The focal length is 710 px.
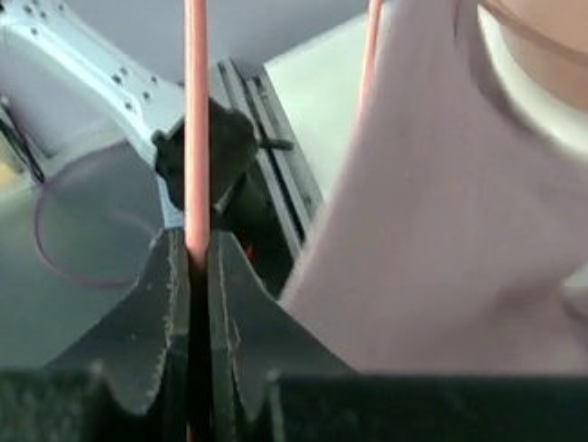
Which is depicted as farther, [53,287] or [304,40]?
[304,40]

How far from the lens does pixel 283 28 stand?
2.993ft

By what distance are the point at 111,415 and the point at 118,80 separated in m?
0.576

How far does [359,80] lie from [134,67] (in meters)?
0.293

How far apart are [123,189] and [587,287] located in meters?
0.508

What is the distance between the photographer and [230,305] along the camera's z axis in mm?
100

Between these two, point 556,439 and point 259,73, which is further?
point 259,73

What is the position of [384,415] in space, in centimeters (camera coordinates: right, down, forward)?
(0.4, 0.9, 3.4)

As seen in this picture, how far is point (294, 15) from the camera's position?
0.904 m

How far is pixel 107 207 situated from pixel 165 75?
0.205 meters

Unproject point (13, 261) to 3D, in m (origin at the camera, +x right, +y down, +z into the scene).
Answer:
(-0.334, 0.049, 0.820)

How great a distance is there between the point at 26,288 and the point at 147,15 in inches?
14.21

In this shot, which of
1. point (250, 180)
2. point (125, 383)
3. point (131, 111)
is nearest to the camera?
point (125, 383)

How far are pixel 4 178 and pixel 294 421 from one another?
97.6cm

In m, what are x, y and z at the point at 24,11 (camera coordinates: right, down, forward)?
(-0.230, -0.178, 0.569)

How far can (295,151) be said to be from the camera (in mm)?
756

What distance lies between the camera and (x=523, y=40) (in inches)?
22.72

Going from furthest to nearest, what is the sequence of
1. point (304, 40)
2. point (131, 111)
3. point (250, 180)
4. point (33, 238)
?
point (304, 40)
point (33, 238)
point (250, 180)
point (131, 111)

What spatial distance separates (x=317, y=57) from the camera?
2.817 ft

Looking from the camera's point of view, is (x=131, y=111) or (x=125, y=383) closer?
(x=125, y=383)

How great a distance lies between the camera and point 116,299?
714 millimetres

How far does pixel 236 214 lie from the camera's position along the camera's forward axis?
66.5 centimetres

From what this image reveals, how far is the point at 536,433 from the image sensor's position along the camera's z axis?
0.112 feet
